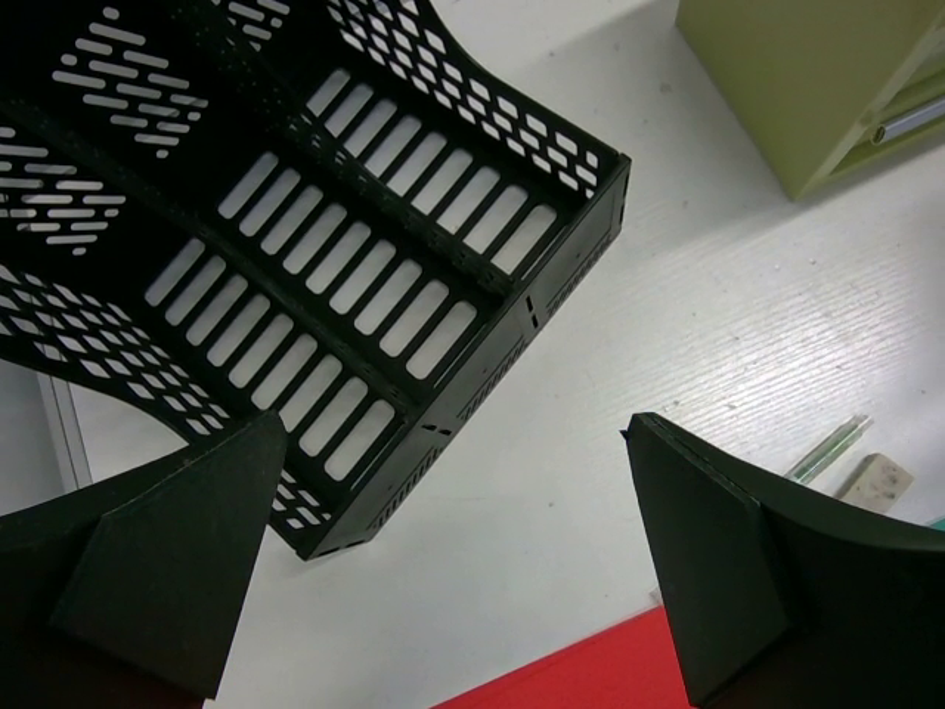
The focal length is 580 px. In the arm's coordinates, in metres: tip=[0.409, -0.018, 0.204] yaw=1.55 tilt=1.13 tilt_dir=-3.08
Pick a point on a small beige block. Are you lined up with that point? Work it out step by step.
Small beige block: pixel (877, 483)
Going straight down, the gripper lands at: (529, 469)
Offset right in the picture ≈ 0.184 m
Offset up in the picture ≈ -0.011 m
Picture right, in the arm's axes = (cos(yaw), sin(yaw)) = (cos(1.55), sin(1.55)) = (0.021, 1.000)
Picture up, in the arm's axes = (-sin(yaw), cos(yaw)) = (-1.000, 0.021)
Move = offset right × picture right + offset up × picture up = 0.184 × (0.021, 1.000) + (-0.011) × (-1.000, 0.021) = (0.015, 0.184) m
New position = tip + move = (0.409, -0.018) + (0.015, 0.184) = (0.424, 0.166) m
Length of the move = √(0.015² + 0.184²) = 0.185 m
Lined up (within 0.02 m)? 0.185 ≥ 0.02, so no
